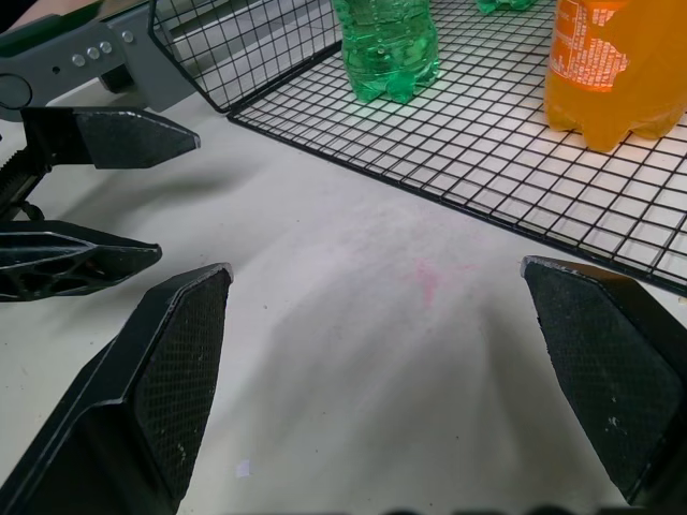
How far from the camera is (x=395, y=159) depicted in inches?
8.96

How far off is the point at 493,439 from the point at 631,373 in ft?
0.202

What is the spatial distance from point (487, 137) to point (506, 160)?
22mm

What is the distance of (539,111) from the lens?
22.9 centimetres

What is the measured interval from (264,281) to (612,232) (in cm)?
14.0

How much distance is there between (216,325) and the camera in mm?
93

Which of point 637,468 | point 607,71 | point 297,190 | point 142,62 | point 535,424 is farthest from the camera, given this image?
point 142,62

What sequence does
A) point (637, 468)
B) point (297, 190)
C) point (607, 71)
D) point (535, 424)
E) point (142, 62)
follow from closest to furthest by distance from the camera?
point (637, 468) < point (535, 424) < point (607, 71) < point (297, 190) < point (142, 62)

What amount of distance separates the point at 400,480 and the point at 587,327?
6.9cm

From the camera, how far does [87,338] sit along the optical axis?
184mm

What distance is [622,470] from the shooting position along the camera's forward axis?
0.069m

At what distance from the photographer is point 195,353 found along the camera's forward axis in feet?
0.261

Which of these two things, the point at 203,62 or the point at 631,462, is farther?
the point at 203,62

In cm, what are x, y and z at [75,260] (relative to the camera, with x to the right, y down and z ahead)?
(-7.8, 0.1, 12.6)

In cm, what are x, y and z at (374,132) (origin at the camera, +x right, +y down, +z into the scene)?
(2.2, -7.4, 25.3)

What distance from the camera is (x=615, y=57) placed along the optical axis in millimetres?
164

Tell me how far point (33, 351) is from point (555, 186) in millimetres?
242

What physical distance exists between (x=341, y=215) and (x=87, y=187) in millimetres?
190

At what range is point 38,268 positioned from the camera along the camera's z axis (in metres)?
0.124

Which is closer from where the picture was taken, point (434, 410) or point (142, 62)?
point (434, 410)

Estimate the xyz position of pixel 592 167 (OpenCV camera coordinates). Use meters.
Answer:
(0.114, -0.040, 0.187)

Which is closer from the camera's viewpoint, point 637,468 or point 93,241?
point 637,468

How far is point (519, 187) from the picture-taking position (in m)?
0.189
